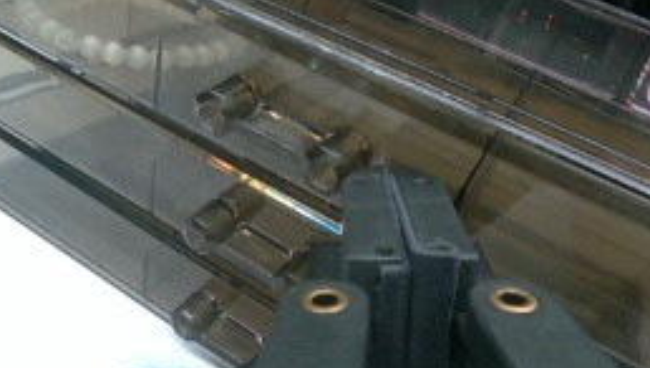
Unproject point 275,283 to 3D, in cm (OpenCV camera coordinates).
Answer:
(-1.2, 2.4, 13.5)

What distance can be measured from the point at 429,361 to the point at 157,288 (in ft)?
0.356

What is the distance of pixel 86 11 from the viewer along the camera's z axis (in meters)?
0.130

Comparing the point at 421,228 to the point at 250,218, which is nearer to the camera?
the point at 421,228

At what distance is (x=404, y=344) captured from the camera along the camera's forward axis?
0.076 m

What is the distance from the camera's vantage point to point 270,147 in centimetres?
12.0

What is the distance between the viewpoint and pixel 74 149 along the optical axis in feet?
0.508

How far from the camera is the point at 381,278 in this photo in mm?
74

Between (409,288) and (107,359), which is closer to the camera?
(409,288)

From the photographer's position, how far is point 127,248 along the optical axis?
0.534 ft

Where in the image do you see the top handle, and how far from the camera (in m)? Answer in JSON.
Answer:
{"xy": [280, 134], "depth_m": 0.118}

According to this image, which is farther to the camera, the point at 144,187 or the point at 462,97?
the point at 144,187

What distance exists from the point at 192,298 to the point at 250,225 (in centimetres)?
3.4

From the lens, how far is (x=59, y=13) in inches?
5.32

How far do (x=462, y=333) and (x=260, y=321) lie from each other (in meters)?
0.084

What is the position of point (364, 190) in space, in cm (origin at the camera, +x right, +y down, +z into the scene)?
(0.7, 0.1, 9.4)

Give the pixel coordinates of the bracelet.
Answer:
(104, 31)

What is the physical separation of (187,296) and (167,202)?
30 millimetres

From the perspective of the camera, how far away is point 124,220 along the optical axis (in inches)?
6.21
